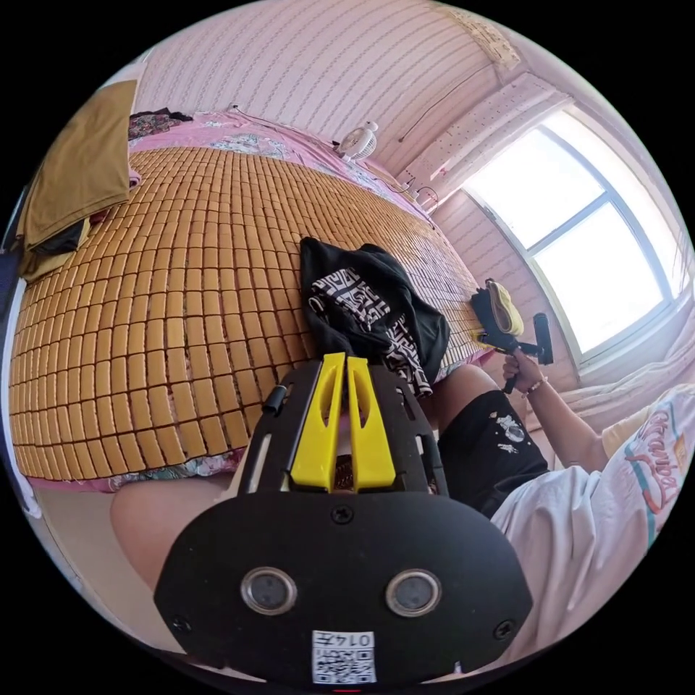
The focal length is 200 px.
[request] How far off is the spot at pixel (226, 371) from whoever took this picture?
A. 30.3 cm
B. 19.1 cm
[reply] B.
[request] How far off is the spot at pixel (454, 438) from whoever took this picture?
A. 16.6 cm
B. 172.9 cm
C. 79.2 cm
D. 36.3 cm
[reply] D.
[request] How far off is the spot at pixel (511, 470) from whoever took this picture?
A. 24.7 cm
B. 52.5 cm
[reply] A.
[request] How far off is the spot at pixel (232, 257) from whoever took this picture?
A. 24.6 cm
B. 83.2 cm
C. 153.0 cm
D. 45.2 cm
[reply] A.
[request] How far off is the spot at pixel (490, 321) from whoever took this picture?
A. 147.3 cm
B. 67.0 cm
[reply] B.
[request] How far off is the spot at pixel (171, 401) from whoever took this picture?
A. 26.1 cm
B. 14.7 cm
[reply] B.
